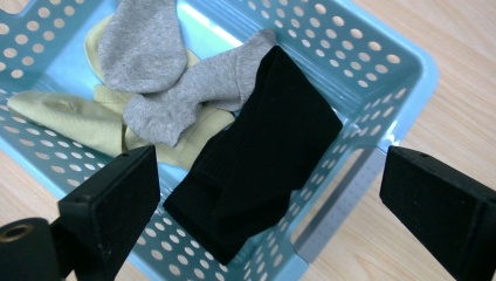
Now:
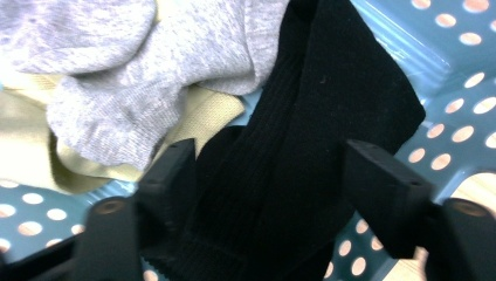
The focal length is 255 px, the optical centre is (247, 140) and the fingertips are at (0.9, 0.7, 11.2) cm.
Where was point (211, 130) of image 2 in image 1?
[213, 131]
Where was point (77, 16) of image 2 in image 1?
[145, 64]
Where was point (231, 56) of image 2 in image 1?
[227, 88]
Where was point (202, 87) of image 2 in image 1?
[210, 106]
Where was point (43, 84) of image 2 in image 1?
[117, 100]
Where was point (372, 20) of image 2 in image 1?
[312, 71]
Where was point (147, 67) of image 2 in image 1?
[180, 91]
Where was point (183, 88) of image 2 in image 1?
[199, 103]
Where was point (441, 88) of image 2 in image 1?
[356, 112]
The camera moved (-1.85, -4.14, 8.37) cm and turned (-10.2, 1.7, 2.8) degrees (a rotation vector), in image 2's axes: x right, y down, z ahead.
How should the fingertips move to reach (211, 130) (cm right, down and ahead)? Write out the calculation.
Match in image 1: (213, 131)
Lens distortion: small
Corrected for the turn = (213, 131) rotated by (10.2, -1.7, -2.8) degrees = (203, 87)
Shift in y = 87 - 130 = -43 px
Pixels from centre = 87 - 140 = -53 px
Depth = (focal length * move down - pixels from centre * move ahead) / shift = (255 * (-4.14) - (-53) * 8.37) / (-43) = (-1055.7 - (-443.61)) / (-43) = -612.09 / (-43) = 14.2 cm
Right of the camera = (x - centre x) * depth / focal length = (211 - 247) * 14.2 / 255 = -2.0 cm
Down from the camera = (y - centre y) * depth / focal length = (130 - 140) * 14.2 / 255 = -0.6 cm
From the fingertips = (right, down, depth) - fingertips = (-2.0, -0.6, 14.2) - (0.9, 0.7, 11.2) = (-2.9, -1.3, 3.0) cm
Between the fingers? no
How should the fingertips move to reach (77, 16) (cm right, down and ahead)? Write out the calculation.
Match in image 1: (145, 64)
Lens distortion: small
Corrected for the turn = (145, 64) rotated by (10.2, -1.7, -2.8) degrees = (123, 16)
Shift in x = 123 - 77 = 46 px
Pixels from centre = 123 - 247 = -124 px
Depth = (focal length * move right - pixels from centre * move ahead) / shift = (255 * (-1.85) - (-124) * 8.37) / 46 = (-471.75 - (-1037.88)) / 46 = 566.13 / 46 = 12.3 cm
Right of the camera = (x - centre x) * depth / focal length = (77 - 247) * 12.3 / 255 = -8.2 cm
Down from the camera = (y - centre y) * depth / focal length = (16 - 140) * 12.3 / 255 = -6.0 cm
From the fingertips = (right, down, depth) - fingertips = (-8.2, -6.0, 12.3) - (0.9, 0.7, 11.2) = (-9.1, -6.7, 1.1) cm
Between the fingers? no
